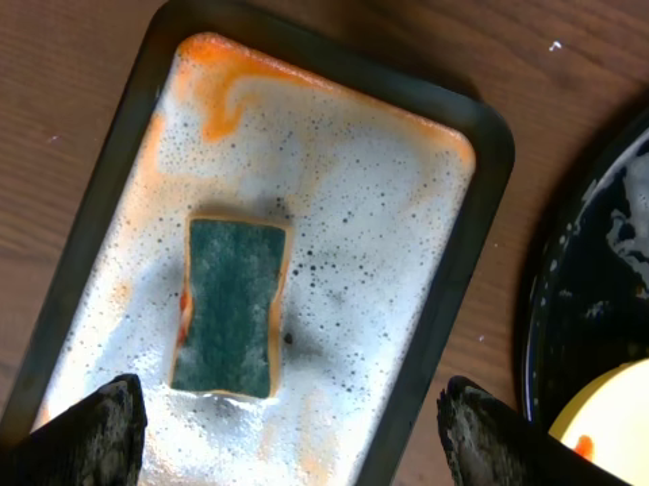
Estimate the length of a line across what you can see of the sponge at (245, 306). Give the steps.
Actual size ≈ 5.1 cm
Opposite edges: (182, 299), (281, 310)
Apparent size = √((281 − 182)² + (310 − 299)²) = 100 px
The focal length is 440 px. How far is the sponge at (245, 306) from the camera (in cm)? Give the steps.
Depth = focal length × actual size ÷ apparent size = 440 × 5.1 ÷ 100 = 22.4 cm
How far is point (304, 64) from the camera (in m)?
0.244
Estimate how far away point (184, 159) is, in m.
0.239
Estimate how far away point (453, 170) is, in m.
0.249
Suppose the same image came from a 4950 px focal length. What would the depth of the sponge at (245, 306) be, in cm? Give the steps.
Depth = focal length × actual size ÷ apparent size = 4950 × 5.1 ÷ 100 = 252.4 cm
